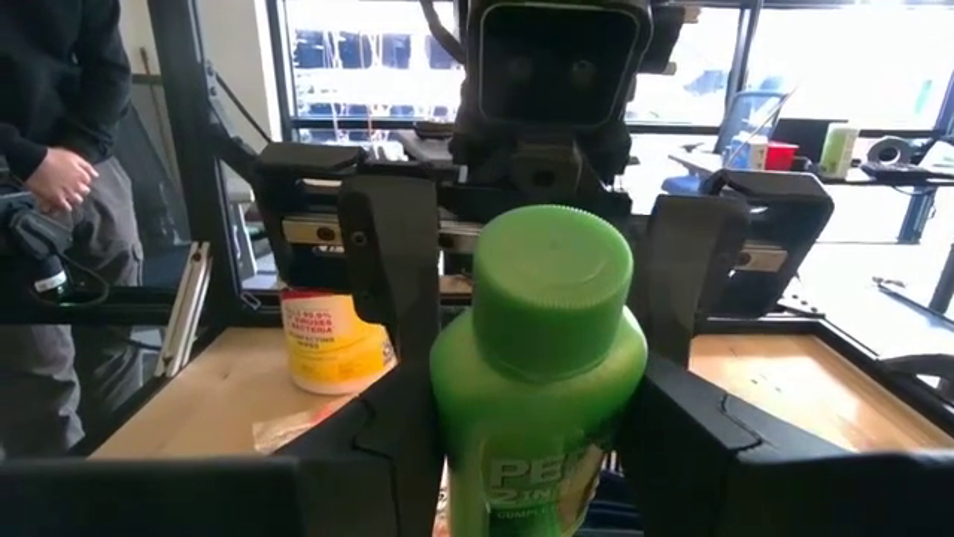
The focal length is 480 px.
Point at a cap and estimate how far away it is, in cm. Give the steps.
Pixel: (552, 255)
Endpoints: (549, 378), (555, 207)
Apparent span = √((555 − 549)² + (378 − 207)²) = 171 px
Real span ≈ 2.5 cm
Distance = focal length × real span / apparent span = 480 × 2.5 / 171 = 7.0 cm
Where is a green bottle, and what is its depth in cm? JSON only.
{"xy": [538, 357], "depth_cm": 6.7}
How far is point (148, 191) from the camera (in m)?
1.759
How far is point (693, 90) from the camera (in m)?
3.278
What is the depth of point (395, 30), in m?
3.198
